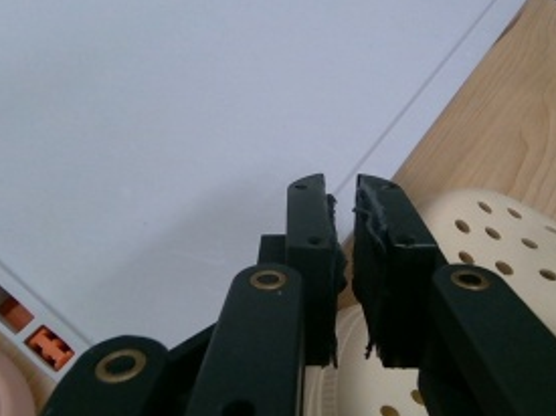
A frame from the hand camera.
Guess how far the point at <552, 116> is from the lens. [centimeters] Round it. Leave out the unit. 38
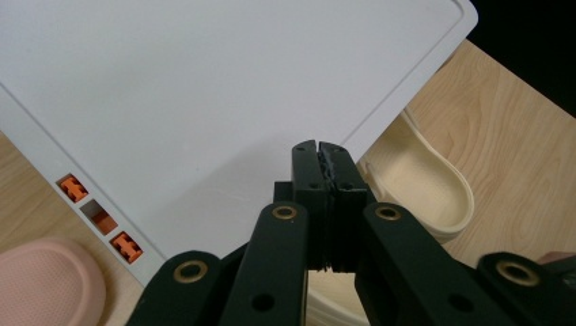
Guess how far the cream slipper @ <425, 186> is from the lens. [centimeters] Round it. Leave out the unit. 32
